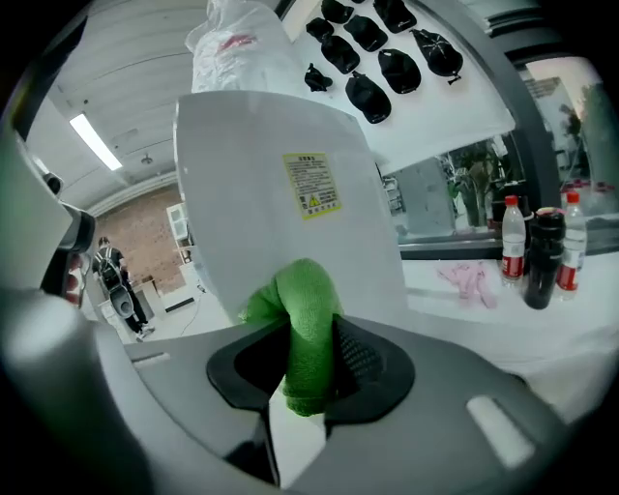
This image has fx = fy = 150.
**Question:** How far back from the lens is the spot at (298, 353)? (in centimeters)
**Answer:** 8.2 centimeters

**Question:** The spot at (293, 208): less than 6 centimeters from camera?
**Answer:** no

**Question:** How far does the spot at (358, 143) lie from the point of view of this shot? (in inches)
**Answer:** 7.8 inches

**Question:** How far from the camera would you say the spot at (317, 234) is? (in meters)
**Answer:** 0.144 meters

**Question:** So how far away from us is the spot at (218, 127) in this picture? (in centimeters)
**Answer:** 9.1 centimeters

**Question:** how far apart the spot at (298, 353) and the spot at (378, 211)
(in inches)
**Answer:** 8.4 inches

